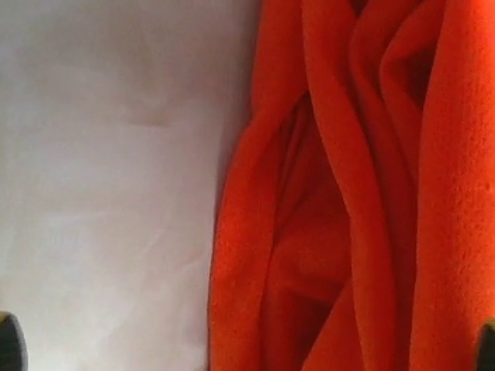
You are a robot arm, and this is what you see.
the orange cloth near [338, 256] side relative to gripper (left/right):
right
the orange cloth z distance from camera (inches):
5
